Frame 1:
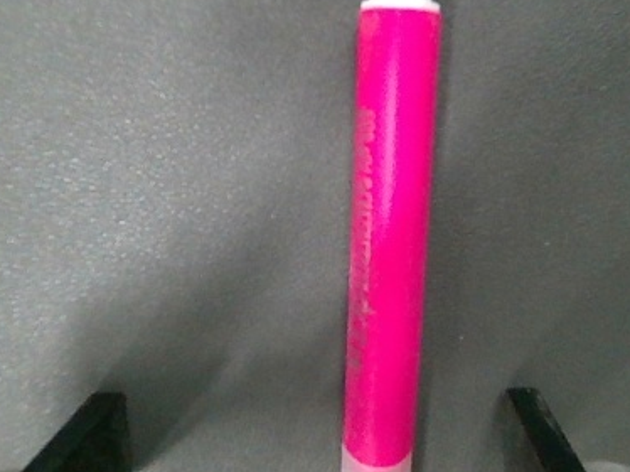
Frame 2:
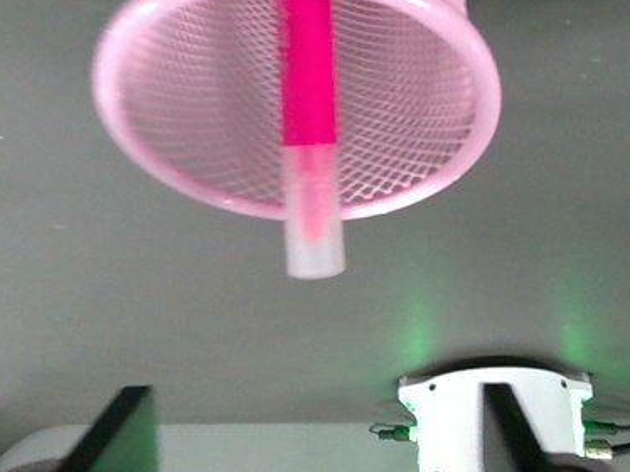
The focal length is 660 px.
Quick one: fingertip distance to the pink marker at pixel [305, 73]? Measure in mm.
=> My estimate: 91 mm.
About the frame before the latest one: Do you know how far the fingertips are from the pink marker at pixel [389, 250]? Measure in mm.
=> Estimated at 63 mm.
